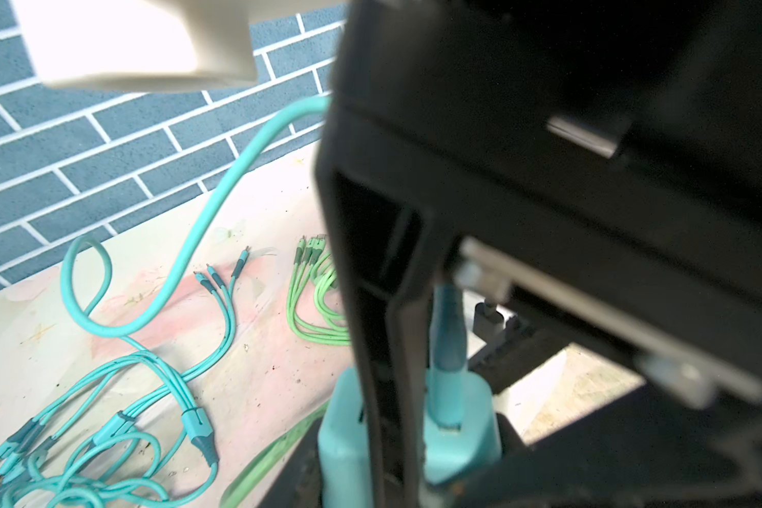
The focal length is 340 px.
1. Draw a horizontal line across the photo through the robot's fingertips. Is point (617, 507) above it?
No.
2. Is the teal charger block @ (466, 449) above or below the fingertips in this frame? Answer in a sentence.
The teal charger block @ (466, 449) appears below the fingertips in the frame.
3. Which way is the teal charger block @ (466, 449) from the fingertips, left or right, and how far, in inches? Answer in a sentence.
The left/right displacement of the teal charger block @ (466, 449) relative to the tool tip is 0.5 inches right.
